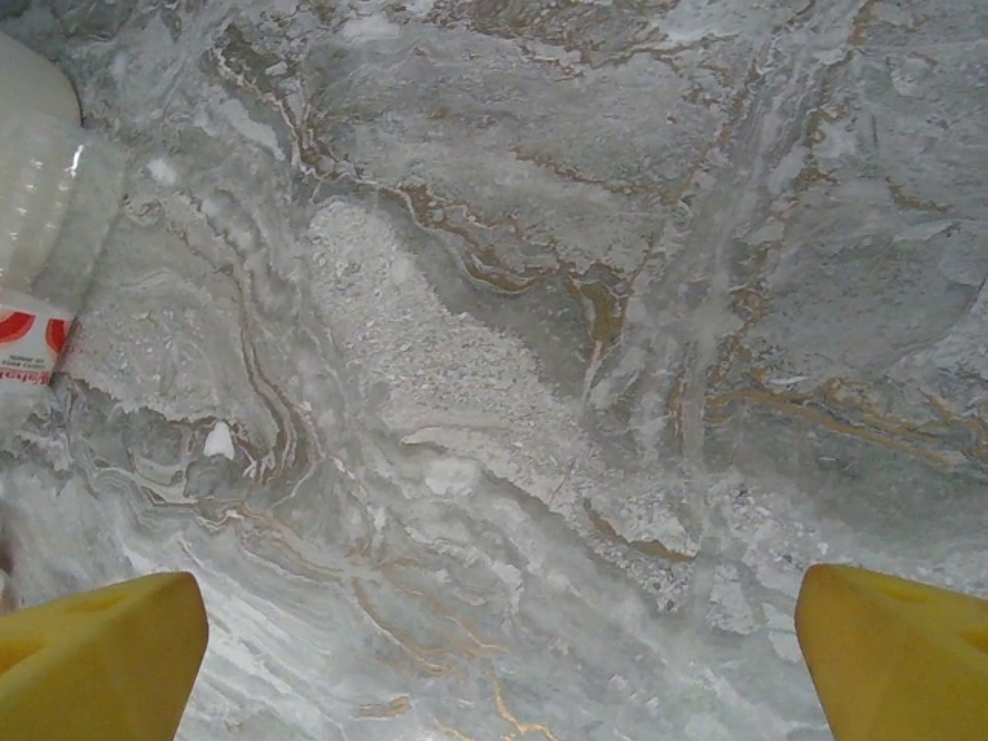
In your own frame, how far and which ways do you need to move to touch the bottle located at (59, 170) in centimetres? Left 25.9 centimeters / up 2.9 centimeters / forward 30.3 centimeters
